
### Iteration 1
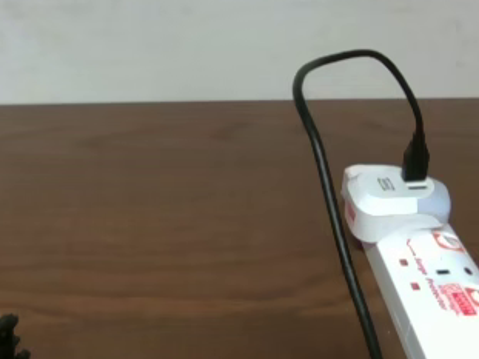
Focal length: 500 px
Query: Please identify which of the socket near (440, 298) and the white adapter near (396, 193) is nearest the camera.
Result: It looks like the socket is nearer.

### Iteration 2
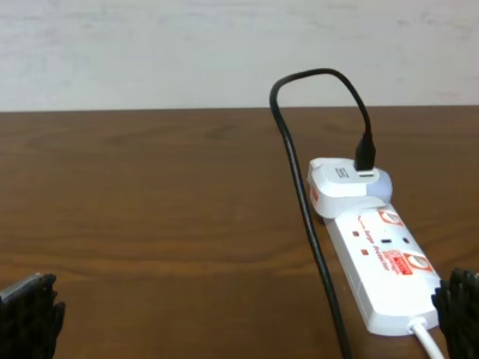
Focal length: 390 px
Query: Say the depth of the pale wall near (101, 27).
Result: That's 53.7 cm.

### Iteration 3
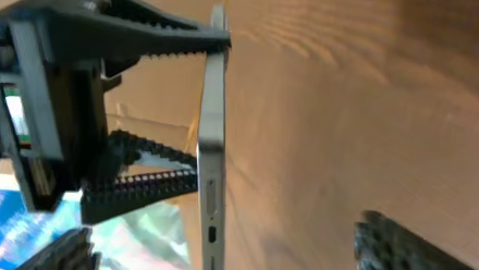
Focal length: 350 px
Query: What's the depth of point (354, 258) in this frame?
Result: Around 8.4 cm.
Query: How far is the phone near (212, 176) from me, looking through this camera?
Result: I'd say 11.3 cm.
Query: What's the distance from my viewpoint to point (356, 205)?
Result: About 28.8 cm from the camera.
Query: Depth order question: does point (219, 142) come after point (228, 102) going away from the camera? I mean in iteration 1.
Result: no

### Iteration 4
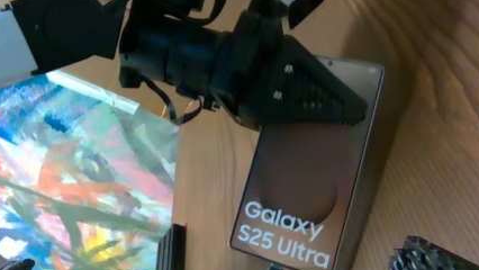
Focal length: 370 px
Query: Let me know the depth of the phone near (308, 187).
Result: Estimated at 27.0 cm.
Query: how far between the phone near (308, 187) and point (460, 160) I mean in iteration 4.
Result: roughly 9.3 cm
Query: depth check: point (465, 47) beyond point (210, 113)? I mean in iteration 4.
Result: no
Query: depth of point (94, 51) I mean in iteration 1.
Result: The camera is 58.2 cm from point (94, 51).
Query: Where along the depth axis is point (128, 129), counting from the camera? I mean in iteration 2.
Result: Maybe 55.0 cm.
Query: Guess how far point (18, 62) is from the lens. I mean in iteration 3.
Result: The camera is 12.5 cm from point (18, 62).
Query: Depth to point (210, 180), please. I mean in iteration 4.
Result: The depth is 55.2 cm.
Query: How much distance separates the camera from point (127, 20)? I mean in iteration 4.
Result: Point (127, 20) sits about 30.3 cm away.
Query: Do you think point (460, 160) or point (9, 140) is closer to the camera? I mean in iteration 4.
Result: The closer one is point (460, 160).
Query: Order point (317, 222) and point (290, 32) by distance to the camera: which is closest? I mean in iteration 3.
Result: Point (317, 222), by the look of it.
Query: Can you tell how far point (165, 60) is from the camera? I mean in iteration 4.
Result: Roughly 29.1 cm.
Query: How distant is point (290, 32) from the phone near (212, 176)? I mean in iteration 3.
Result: It's about 38.0 cm.
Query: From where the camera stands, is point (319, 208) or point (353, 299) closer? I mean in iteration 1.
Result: Point (353, 299) is the nearer one.
